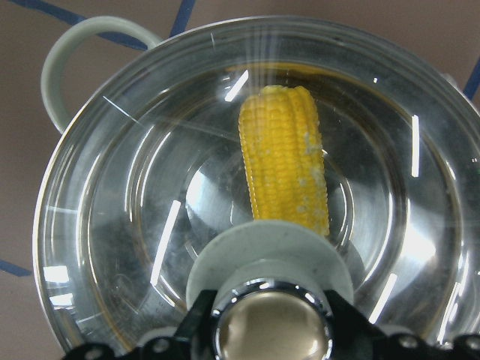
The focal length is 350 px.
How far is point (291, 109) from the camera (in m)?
0.206
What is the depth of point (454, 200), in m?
0.186
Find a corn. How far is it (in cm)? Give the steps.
Position in the image: (280, 138)
Edges: (244, 166), (322, 157)
Apparent size = √((322 - 244)² + (166 - 157)²) = 79 px
Real size ≈ 4.9 cm
Distance from the camera = focal length × real size / apparent size = 350 × 4.9 / 79 = 21.7 cm
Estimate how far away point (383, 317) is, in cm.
24.1
